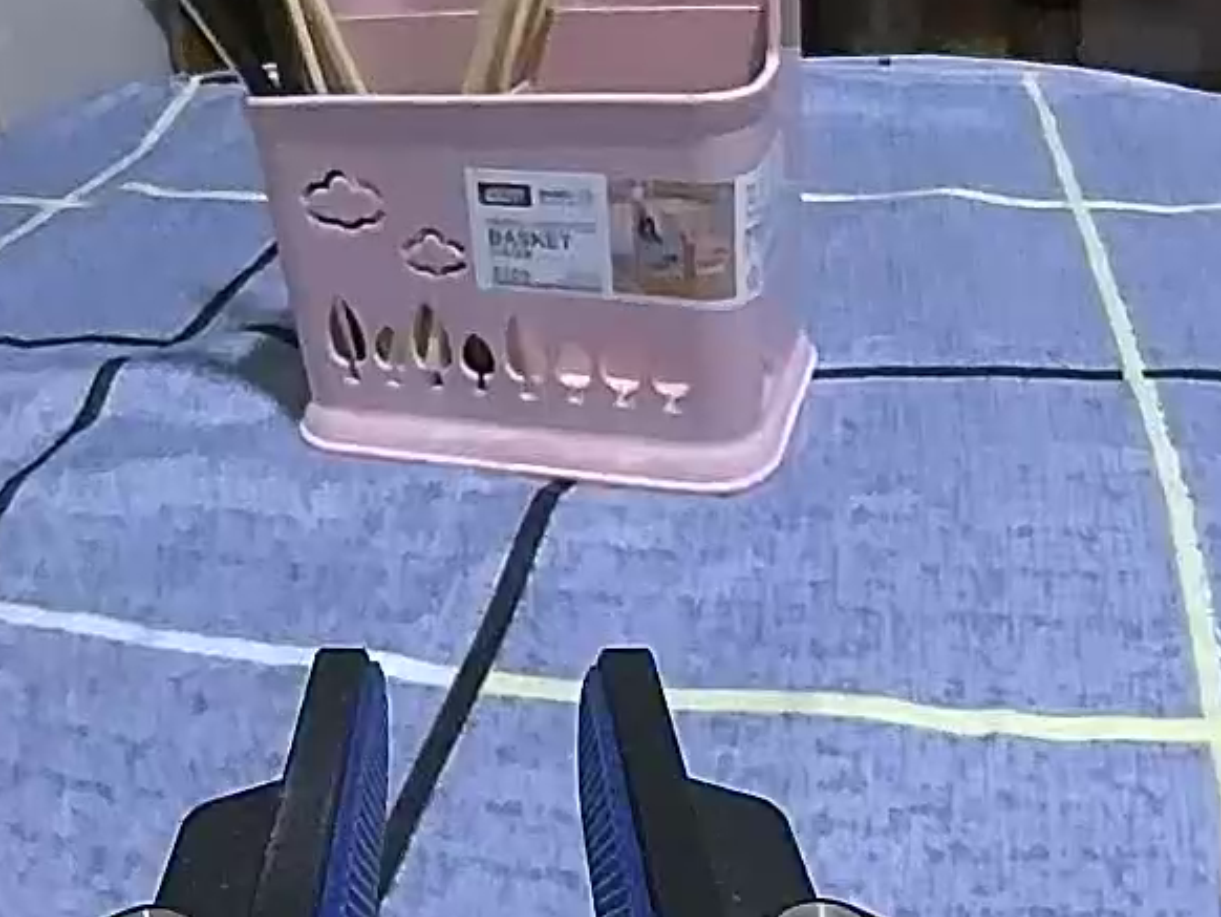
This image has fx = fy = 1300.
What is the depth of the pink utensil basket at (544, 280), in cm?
36.1
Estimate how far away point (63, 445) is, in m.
0.398
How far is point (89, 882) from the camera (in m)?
0.243
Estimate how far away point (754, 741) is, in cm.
25.8
